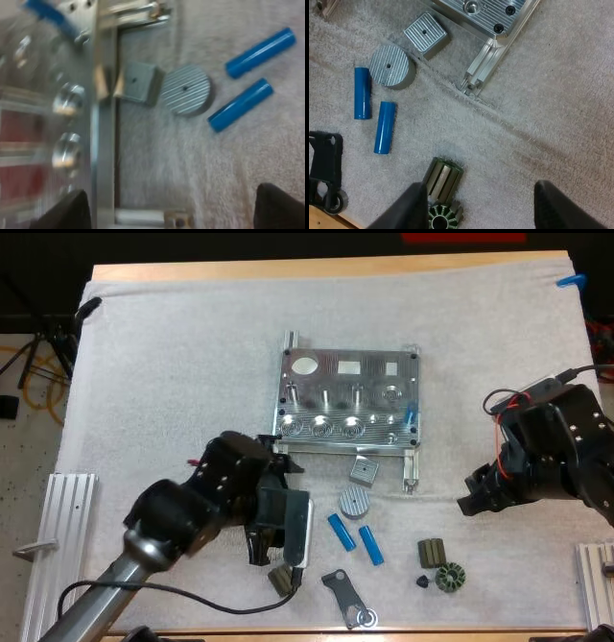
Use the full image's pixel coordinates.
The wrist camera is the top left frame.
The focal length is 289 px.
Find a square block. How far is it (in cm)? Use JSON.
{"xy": [138, 83], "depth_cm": 29.1}
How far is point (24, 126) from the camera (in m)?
0.31
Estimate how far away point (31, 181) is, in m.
0.30
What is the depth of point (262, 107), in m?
0.27
